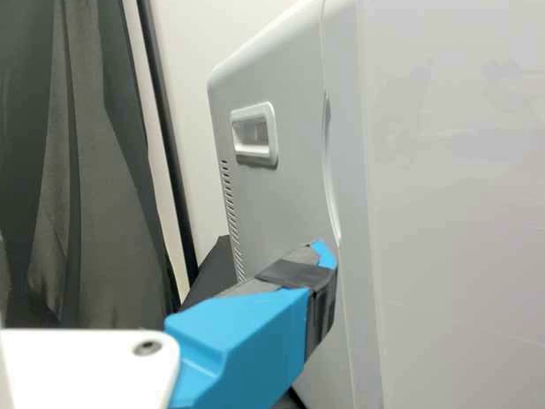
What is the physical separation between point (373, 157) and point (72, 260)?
44.32 inches

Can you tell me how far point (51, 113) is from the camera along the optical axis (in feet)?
3.543

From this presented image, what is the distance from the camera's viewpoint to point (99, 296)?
1145 mm

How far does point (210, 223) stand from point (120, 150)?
414 mm

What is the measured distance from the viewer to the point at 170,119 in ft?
4.618

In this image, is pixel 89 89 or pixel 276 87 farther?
pixel 89 89

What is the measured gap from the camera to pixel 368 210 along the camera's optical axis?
21.5cm

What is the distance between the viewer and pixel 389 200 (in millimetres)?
214

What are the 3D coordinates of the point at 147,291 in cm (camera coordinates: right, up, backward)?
(-37.9, -26.4, -119.9)

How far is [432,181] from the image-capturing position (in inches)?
8.37

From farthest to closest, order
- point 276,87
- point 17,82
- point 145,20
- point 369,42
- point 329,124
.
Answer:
point 145,20 > point 17,82 > point 276,87 > point 329,124 > point 369,42

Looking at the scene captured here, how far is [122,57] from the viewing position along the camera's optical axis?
116.2 cm

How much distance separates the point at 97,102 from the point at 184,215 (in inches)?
19.65

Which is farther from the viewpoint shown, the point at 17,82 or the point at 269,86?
the point at 17,82

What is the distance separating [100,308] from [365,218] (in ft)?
3.676

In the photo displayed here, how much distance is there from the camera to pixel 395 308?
228 mm

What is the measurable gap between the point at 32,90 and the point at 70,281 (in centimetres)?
54.4

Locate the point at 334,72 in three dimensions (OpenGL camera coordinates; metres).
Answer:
(0.034, 0.073, -0.221)

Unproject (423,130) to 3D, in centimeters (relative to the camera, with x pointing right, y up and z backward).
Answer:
(7.8, 3.8, -20.7)

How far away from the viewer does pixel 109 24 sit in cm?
113.4

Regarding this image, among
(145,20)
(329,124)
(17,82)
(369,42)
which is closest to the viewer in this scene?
(369,42)

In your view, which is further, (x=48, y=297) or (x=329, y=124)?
(x=48, y=297)

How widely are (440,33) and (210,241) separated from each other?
1.308m
